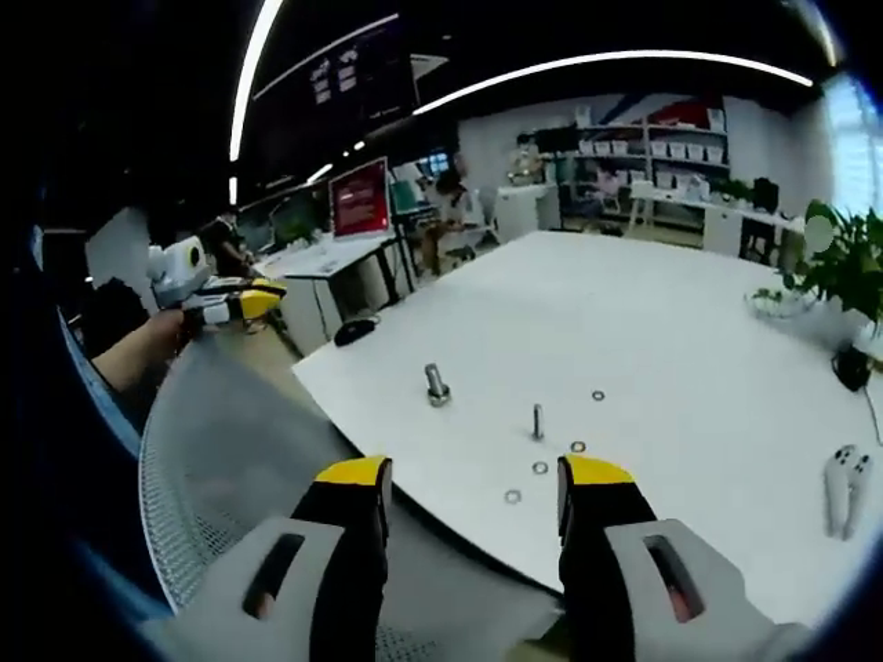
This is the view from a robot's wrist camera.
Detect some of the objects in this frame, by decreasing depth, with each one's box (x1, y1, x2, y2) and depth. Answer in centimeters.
white desk: [494, 185, 562, 243]; 363.2 cm
white desk: [254, 237, 410, 356]; 229.0 cm
red computer monitor: [328, 157, 392, 239]; 87.0 cm
black computer mouse: [334, 319, 377, 346]; 69.4 cm
small metal bolt: [425, 363, 451, 407]; 44.5 cm
white desk: [292, 233, 883, 625]; 44.1 cm

